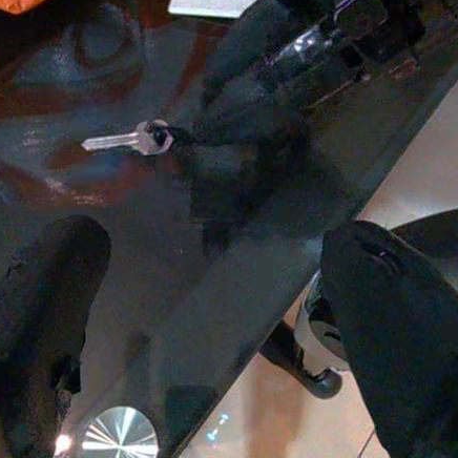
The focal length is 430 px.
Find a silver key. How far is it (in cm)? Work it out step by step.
Pixel: (141, 140)
Endpoints: (84, 148), (170, 135)
Size in the image = √((170 − 84)² + (148 − 135)²) = 87 px
True size ≈ 4.5 cm
Distance = focal length × true size / size in the image = 430 × 4.5 / 87 = 22.2 cm
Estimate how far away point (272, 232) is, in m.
0.209
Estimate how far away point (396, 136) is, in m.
0.235
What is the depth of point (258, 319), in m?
0.196
